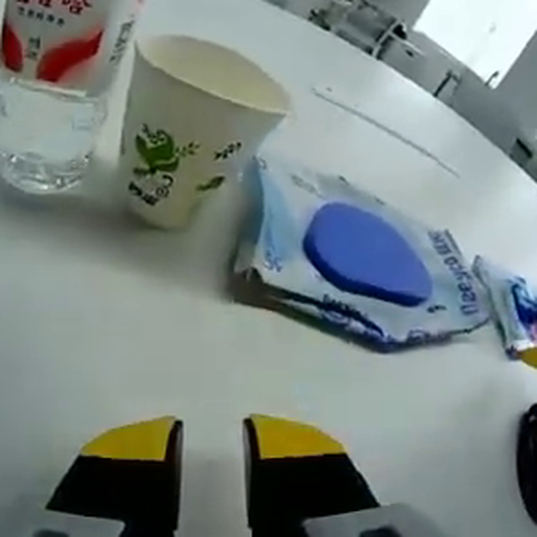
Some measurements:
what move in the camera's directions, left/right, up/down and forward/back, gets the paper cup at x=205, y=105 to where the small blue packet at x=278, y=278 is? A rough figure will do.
Right by 35 millimeters / down by 68 millimeters / forward by 49 millimeters
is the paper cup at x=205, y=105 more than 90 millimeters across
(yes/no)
No
